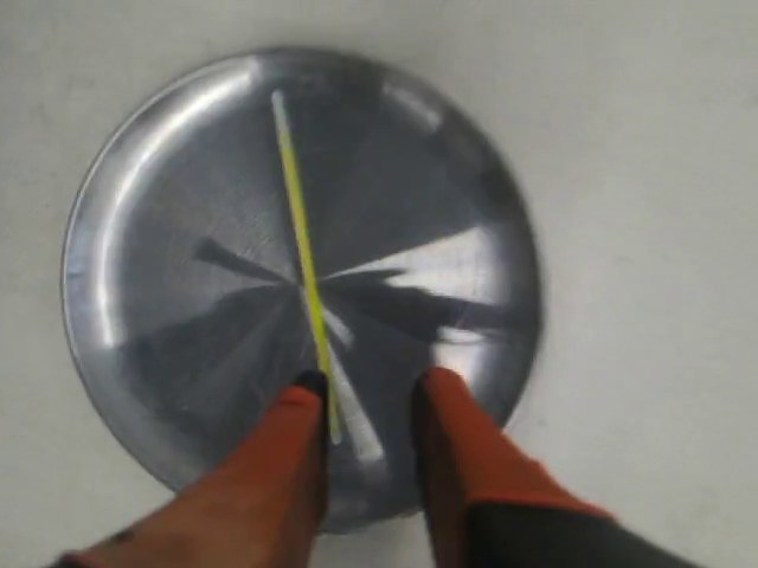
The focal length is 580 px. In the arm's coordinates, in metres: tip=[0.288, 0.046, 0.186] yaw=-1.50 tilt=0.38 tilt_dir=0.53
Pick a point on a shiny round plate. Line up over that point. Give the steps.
Shiny round plate: pixel (187, 328)
Going straight down, the gripper lands at: (431, 315)
Error right in the picture ≈ -0.133 m
Error up in the picture ≈ -0.012 m
Picture right, in the arm's axes = (cos(yaw), sin(yaw)) = (cos(-1.50), sin(-1.50)) = (0.071, -0.997)
Picture up, in the arm's axes = (-sin(yaw), cos(yaw)) = (0.997, 0.071)
Move = error right × picture right + error up × picture up = -0.133 × (0.071, -0.997) + (-0.012) × (0.997, 0.071) = (-0.021, 0.132) m
Target = tip + move = (0.288, 0.046) + (-0.021, 0.132) = (0.267, 0.178) m
Distance to move = √((-0.021)² + 0.132²) = 0.134 m
Lined up before moving (within 0.02 m)? 0.134 ≥ 0.02, so no
